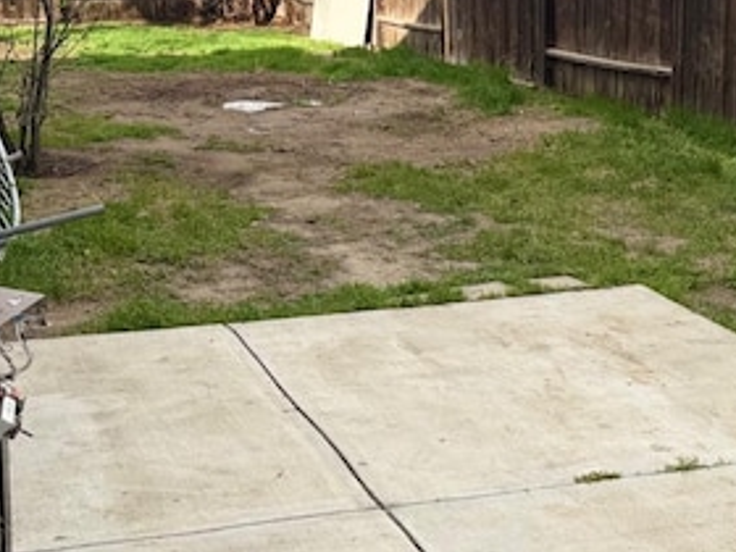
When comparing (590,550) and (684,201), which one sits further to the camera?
(684,201)

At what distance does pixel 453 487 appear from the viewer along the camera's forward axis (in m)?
3.76

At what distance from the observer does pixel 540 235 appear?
268 inches

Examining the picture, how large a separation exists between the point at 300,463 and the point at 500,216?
3.49m

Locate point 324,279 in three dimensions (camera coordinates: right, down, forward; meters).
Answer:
(-0.18, 0.02, 6.09)

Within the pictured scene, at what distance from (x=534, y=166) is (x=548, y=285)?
277 cm

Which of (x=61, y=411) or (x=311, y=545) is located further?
(x=61, y=411)

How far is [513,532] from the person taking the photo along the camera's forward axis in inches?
137

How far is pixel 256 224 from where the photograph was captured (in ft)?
23.6

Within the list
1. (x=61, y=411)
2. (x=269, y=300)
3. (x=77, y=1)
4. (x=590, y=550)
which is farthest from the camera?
(x=77, y=1)

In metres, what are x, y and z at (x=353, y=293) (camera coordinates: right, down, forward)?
(-0.06, 0.07, 5.79)

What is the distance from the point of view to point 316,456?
3993mm

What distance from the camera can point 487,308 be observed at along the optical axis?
18.0ft

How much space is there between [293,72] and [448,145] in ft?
14.5

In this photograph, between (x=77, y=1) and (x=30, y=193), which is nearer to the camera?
(x=30, y=193)

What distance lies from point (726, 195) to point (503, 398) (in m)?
3.57

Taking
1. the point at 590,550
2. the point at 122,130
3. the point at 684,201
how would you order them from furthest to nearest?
the point at 122,130, the point at 684,201, the point at 590,550

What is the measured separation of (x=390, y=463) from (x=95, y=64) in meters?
11.1

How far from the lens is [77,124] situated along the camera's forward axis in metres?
10.2

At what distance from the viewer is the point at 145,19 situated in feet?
62.2

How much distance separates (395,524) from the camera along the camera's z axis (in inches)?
139

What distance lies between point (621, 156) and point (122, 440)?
515 cm

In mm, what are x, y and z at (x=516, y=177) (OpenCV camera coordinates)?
(852, -566, 8248)
